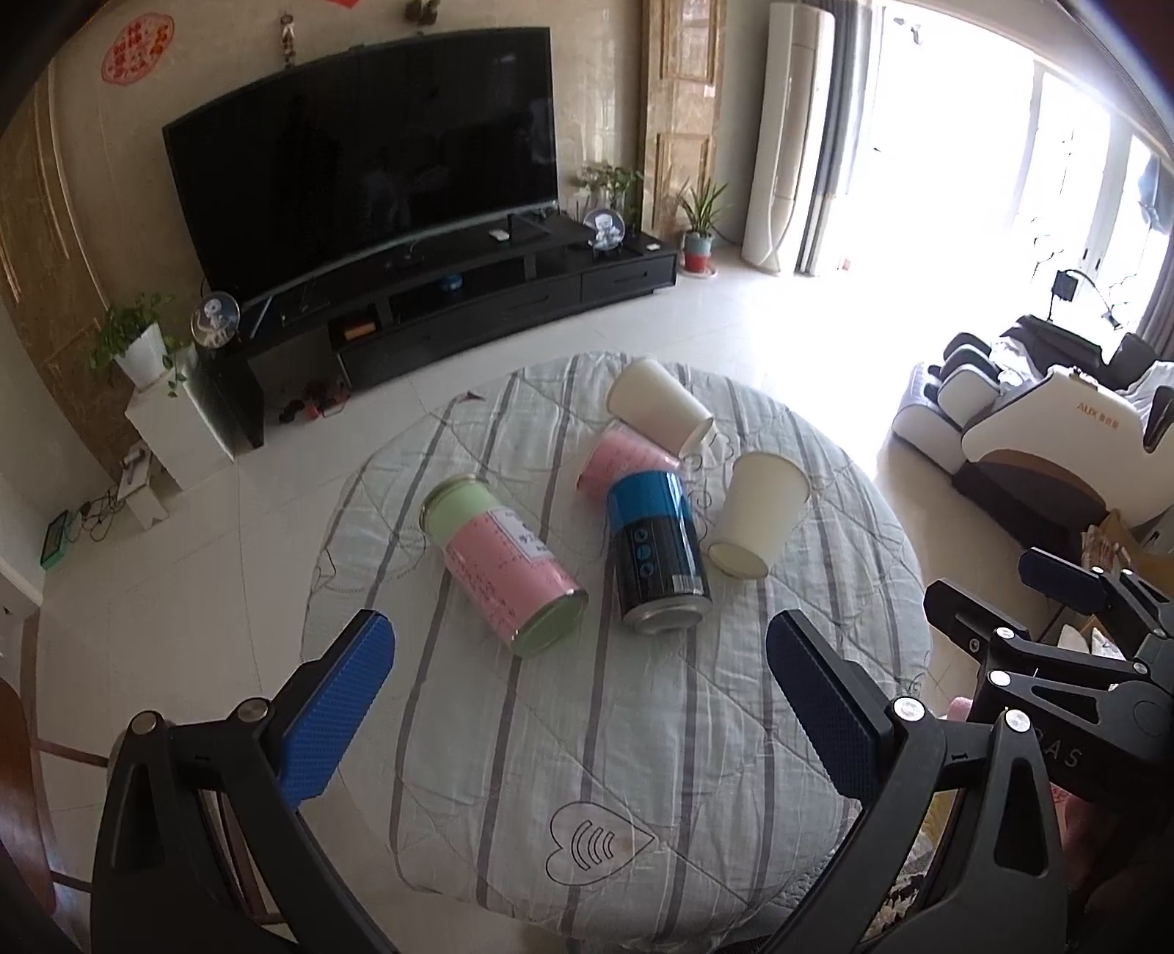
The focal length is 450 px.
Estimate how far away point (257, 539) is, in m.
1.219
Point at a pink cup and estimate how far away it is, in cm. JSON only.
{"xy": [621, 452], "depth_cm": 36.8}
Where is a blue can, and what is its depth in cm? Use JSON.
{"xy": [662, 584], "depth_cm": 29.3}
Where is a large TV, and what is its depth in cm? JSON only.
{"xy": [336, 160], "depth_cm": 110.7}
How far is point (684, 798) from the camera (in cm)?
24.7
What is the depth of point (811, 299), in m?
2.161
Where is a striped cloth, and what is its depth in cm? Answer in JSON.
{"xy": [621, 787], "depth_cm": 25.4}
